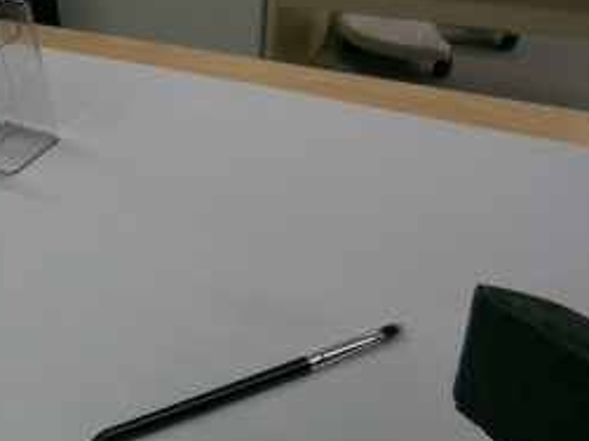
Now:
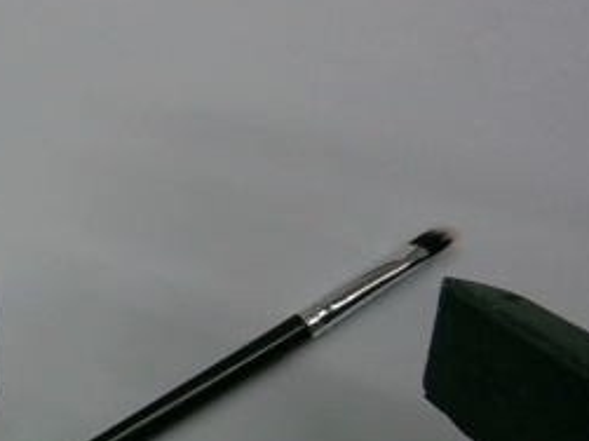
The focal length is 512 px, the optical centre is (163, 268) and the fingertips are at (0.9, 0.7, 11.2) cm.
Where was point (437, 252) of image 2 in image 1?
[391, 335]
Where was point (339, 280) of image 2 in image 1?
[331, 342]
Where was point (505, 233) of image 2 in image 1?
[436, 331]
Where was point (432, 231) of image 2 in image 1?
[391, 324]
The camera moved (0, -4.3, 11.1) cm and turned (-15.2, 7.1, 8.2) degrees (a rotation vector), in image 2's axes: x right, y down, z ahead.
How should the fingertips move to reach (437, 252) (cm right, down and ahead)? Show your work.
In image 1: (391, 335)
Lens distortion: small
Without the rotation = (391, 335) rotated by (15.2, -7.1, -8.2) degrees = (317, 171)
Parallax in x = 317 − 437 = -120 px
Pixels from centre = 317 − 163 = 154 px
Depth = (focal length × move right − pixels from centre × move ahead) ÷ parallax = (512 × 0 − 154 × 11.1) ÷ (-120) = (0 − 1709.4) ÷ (-120) = -1709.4 ÷ (-120) = 14.2 cm
Right of the camera = (x − centre x) × depth ÷ focal length = (437 − 163) × 14.2 ÷ 512 = 7.6 cm
Down from the camera = (y − centre y) × depth ÷ focal length = (252 − 268) × 14.2 ÷ 512 = -0.4 cm
From the fingertips = (right, down, depth) − fingertips = (7.6, -0.4, 14.2) − (0.9, 0.7, 11.2) = (6.7, -1.1, 3.0) cm
If I closed now, would that point be between the fingertips? no
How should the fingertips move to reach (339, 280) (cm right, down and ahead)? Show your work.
In image 1: (331, 342)
Lens distortion: small
Without the rotation = (331, 342) rotated by (15.2, -7.1, -8.2) degrees = (262, 186)
Parallax in y = 186 − 280 = -94 px
Pixels from centre = 186 − 268 = -82 px
Depth = (focal length × move down − pixels from centre × move ahead) ÷ parallax = (512 × (-4.3) − (-82) × 11.1) ÷ (-94) = (-2201.6 − (-910.2)) ÷ (-94) = -1291.4 ÷ (-94) = 13.7 cm
Right of the camera = (x − centre x) × depth ÷ focal length = (339 − 163) × 13.7 ÷ 512 = 4.7 cm
Down from the camera = (y − centre y) × depth ÷ focal length = (280 − 268) × 13.7 ÷ 512 = 0.3 cm
From the fingertips = (right, down, depth) − fingertips = (4.7, 0.3, 13.7) − (0.9, 0.7, 11.2) = (3.8, -0.4, 2.5) cm
If I closed now, would that point be between the fingertips? no
